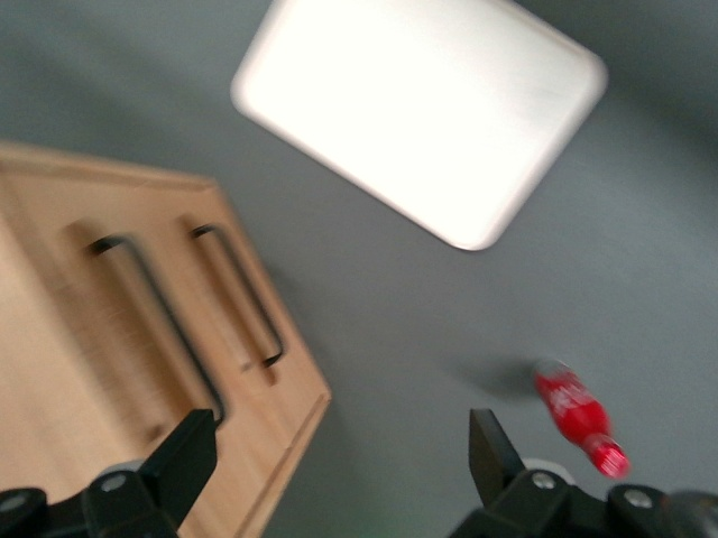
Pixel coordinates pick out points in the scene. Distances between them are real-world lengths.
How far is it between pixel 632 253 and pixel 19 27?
0.862m

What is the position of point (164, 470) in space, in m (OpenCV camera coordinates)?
(-0.050, 0.050, 0.107)

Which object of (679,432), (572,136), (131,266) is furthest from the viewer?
(679,432)

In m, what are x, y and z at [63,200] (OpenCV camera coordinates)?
(-0.232, -0.054, 0.331)

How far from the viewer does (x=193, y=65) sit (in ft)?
1.853

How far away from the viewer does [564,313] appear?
21.58 inches

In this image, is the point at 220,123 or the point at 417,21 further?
the point at 220,123

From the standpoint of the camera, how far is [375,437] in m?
0.610

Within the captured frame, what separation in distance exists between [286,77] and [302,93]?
29mm

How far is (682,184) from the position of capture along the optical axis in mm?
507

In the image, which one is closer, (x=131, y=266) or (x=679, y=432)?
(x=131, y=266)

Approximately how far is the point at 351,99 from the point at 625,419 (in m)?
0.544

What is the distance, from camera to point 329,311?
594 mm

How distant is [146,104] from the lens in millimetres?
581

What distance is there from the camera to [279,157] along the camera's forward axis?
1.871 ft

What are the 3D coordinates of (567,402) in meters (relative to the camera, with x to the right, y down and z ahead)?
(0.221, 0.145, 0.468)

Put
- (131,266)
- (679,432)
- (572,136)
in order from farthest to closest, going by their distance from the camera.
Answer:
(679,432)
(572,136)
(131,266)

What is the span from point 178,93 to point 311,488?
0.588 meters

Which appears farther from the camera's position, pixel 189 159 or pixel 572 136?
pixel 189 159

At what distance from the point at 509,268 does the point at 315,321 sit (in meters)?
0.267

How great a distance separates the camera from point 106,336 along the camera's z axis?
0.299m

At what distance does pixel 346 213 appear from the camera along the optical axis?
1.869 feet

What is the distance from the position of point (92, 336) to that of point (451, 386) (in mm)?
436
